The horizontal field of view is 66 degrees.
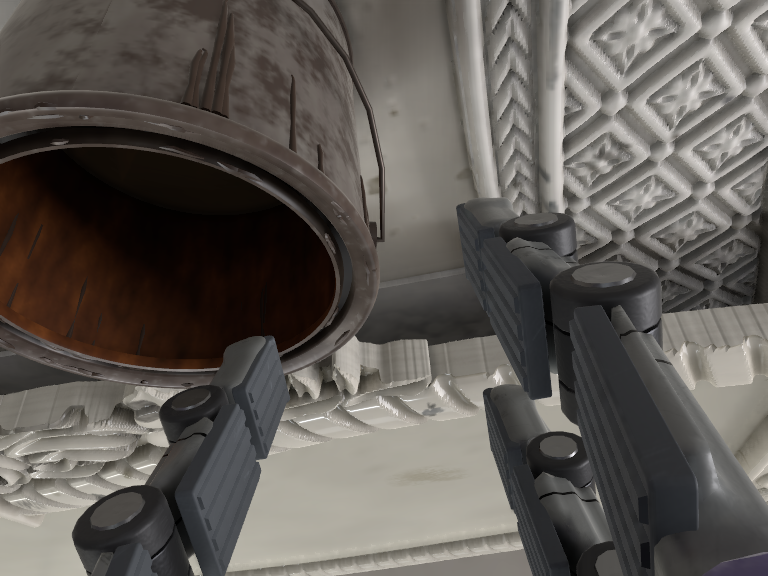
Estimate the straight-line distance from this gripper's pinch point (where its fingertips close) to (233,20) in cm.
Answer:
17.5

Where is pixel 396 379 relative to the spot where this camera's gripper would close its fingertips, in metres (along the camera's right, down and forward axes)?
(0.012, 0.047, 0.308)

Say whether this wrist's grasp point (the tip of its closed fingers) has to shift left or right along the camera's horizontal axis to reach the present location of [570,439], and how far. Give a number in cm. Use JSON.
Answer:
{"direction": "right", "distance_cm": 4.5}

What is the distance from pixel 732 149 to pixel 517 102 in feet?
0.537

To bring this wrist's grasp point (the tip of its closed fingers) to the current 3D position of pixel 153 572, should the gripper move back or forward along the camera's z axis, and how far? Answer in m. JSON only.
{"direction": "back", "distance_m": 0.050}

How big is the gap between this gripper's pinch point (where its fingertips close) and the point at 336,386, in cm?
33.1

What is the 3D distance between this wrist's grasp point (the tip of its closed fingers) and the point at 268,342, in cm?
3.3

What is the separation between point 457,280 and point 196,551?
466mm

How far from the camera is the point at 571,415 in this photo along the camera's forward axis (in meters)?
0.088

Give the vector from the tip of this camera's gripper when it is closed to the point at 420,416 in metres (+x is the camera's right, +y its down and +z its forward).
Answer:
(0.033, 0.086, 0.358)

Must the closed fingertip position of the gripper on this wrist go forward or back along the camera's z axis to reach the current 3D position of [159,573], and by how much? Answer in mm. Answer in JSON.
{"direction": "back", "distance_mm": 49}

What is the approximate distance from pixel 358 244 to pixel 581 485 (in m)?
0.145

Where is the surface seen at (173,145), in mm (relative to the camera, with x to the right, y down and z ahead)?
(-73, -50, 204)

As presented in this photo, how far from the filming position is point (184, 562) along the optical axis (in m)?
0.102

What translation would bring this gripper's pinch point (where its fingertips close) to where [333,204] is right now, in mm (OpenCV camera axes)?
(-18, -56, 81)

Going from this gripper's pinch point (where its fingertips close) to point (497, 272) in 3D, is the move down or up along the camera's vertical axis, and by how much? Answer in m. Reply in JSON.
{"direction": "up", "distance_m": 0.027}

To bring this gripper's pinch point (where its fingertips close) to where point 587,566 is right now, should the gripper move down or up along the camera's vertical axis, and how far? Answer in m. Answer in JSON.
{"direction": "down", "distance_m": 0.025}

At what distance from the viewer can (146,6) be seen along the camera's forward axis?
0.229m

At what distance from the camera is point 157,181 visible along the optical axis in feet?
1.269

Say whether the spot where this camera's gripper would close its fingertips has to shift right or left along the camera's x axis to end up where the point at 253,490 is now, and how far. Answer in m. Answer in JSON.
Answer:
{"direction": "left", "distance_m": 0.026}
